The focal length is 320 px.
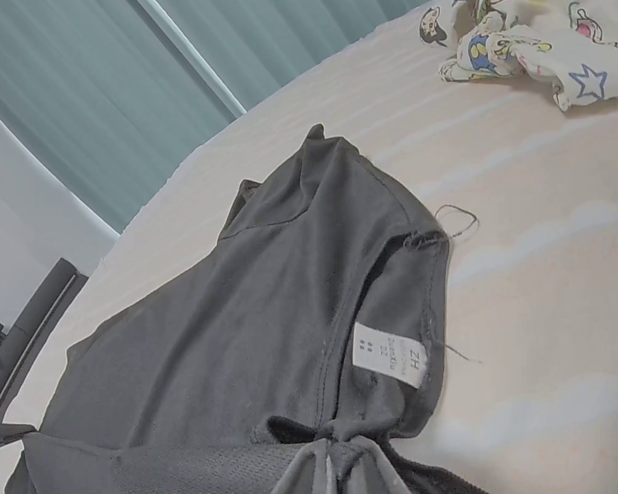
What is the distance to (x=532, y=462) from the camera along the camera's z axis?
0.073 meters

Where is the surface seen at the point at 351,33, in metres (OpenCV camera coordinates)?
(0.177, -0.970, 1.305)

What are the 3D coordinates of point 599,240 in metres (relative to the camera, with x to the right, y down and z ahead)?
(0.124, -0.005, 0.106)

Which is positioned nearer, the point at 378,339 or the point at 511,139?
the point at 378,339

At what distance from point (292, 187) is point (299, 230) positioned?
0.234 ft

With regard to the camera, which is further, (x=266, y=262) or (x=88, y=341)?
(x=88, y=341)

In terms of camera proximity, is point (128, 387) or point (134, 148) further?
point (134, 148)

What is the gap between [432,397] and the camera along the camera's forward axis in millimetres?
109

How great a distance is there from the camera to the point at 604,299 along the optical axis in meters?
0.091

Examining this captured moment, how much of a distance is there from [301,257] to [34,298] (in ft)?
8.002

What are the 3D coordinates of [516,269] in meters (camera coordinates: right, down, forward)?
(0.092, 0.009, 0.125)

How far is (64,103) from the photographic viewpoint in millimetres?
1645

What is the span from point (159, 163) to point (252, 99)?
77.6cm

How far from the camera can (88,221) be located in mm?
2235

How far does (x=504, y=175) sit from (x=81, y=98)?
2.267 metres

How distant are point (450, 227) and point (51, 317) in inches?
98.09

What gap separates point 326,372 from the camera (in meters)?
0.144

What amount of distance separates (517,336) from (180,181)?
107.5 cm

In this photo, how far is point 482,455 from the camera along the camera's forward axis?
0.084 m

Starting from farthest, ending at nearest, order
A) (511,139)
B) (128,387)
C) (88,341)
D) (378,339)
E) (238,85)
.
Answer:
(238,85) > (88,341) > (128,387) > (511,139) > (378,339)

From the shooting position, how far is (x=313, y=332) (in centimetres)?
16.9

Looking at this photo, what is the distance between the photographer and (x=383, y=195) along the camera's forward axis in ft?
0.697

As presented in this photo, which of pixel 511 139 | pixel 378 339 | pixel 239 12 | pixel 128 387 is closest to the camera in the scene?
pixel 378 339
